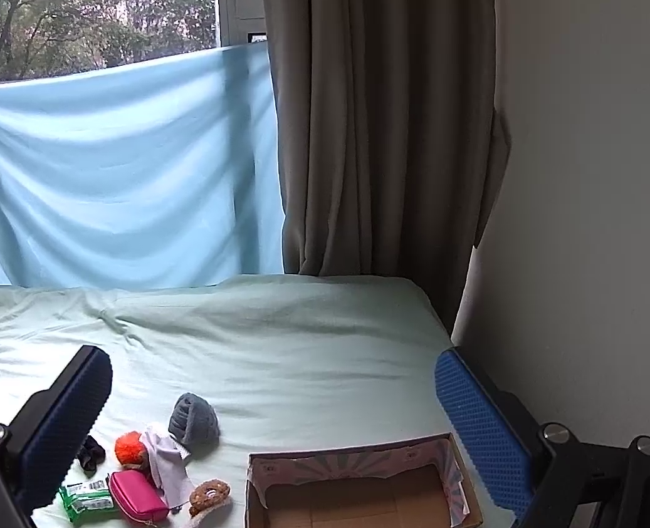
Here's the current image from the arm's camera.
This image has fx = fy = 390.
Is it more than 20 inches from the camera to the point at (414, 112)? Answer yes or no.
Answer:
yes
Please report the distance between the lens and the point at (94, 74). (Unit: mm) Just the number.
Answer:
845
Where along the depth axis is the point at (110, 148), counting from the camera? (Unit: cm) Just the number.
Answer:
96.3
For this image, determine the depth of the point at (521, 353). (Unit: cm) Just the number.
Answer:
81.4
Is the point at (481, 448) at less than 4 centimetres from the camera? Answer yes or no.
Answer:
no
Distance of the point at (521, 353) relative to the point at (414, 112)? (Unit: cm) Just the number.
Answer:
64.4
